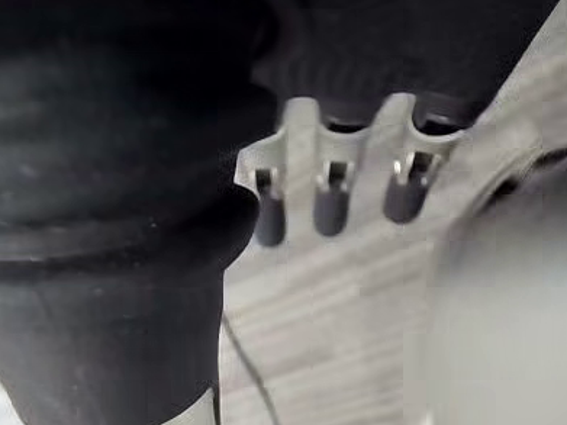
### Estimate depth: the grey striped plank-pattern floor at (x=332, y=353). Reply in plain English.
The estimated depth of the grey striped plank-pattern floor at (x=332, y=353) from the camera is 659 mm.

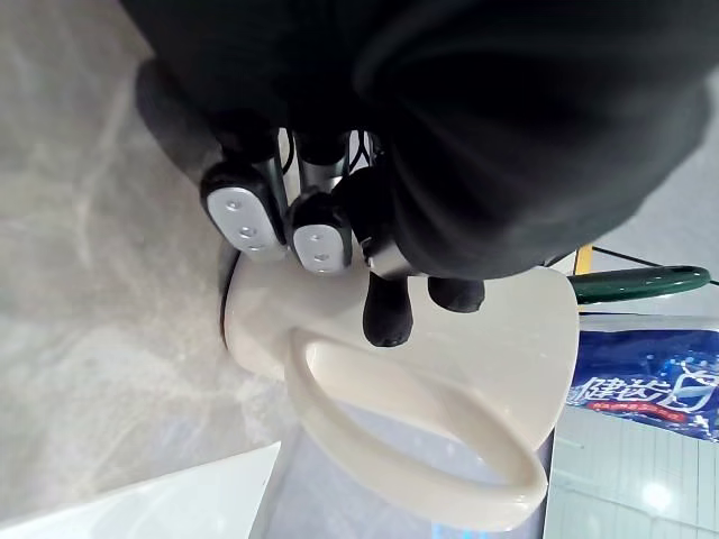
### Estimate depth: the point at (x=143, y=119). Reply in plain English.
The estimated depth of the point at (x=143, y=119) from the camera is 107 mm.

